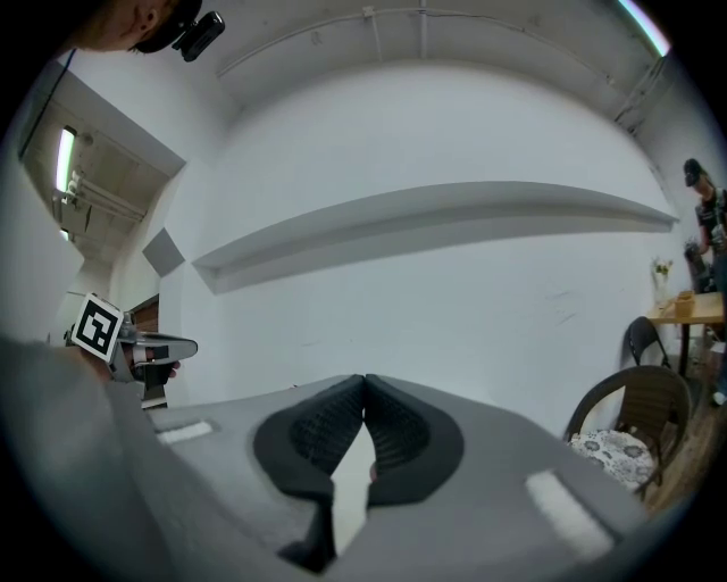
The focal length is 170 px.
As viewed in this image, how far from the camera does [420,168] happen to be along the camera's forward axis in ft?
1.624

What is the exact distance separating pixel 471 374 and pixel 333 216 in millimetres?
751

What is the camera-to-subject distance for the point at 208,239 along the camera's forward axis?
0.639 m

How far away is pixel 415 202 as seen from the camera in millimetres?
564

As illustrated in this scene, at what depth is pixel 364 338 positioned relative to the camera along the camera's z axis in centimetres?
60.0

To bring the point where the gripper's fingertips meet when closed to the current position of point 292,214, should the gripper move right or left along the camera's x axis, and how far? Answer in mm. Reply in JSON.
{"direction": "left", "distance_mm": 251}

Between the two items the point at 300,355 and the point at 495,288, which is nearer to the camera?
the point at 495,288

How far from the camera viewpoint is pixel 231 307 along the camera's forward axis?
736 millimetres

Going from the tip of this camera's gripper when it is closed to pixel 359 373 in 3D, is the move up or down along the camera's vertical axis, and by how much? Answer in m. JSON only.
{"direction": "down", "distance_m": 0.251}

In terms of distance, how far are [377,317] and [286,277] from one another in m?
0.421

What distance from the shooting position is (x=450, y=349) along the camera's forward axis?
1.773 feet

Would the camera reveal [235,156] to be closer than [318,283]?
No

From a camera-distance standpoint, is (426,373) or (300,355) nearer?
(426,373)

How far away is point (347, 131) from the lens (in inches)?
23.43

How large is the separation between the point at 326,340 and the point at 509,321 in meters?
0.687

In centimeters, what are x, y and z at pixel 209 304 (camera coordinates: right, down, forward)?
(-84.7, 8.2, 74.0)

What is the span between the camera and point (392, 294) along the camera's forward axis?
60.8cm

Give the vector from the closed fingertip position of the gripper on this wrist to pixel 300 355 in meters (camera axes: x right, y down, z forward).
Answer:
(-0.251, 0.209, 0.524)

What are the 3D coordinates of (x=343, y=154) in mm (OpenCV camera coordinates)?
(-86, -528, 566)

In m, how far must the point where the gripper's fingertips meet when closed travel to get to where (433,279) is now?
0.554

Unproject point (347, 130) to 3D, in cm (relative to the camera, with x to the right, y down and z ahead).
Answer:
(-8.2, -70.5, 59.7)

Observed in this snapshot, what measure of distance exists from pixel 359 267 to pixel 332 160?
437mm

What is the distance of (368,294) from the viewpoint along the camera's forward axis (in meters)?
0.623

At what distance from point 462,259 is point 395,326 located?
0.352 meters

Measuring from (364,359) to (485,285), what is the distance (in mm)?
518

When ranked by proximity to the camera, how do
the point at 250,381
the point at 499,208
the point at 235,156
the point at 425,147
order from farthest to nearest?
the point at 235,156 > the point at 250,381 > the point at 499,208 > the point at 425,147

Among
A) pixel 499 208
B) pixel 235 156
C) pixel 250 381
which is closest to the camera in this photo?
pixel 499 208
